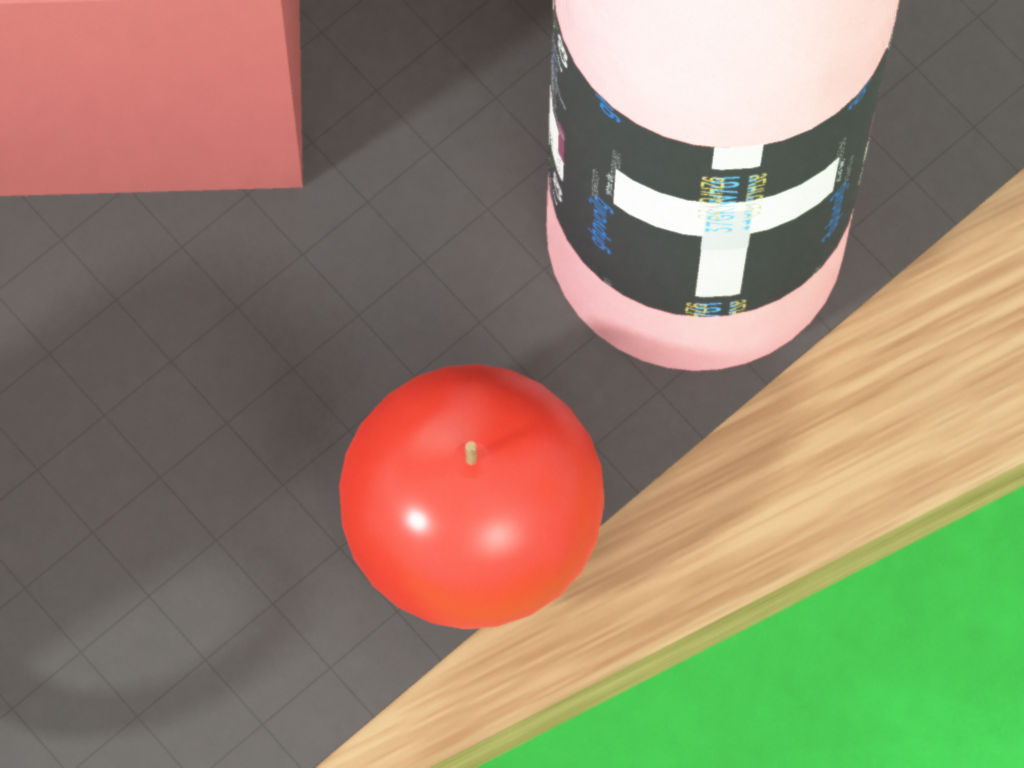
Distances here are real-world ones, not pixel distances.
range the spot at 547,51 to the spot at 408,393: 12.5 centimeters
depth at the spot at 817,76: 91.0 centimeters
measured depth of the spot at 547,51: 110.7 centimeters
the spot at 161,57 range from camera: 101.3 centimeters
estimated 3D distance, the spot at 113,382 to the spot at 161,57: 10.2 centimeters
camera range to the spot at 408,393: 102.5 centimeters
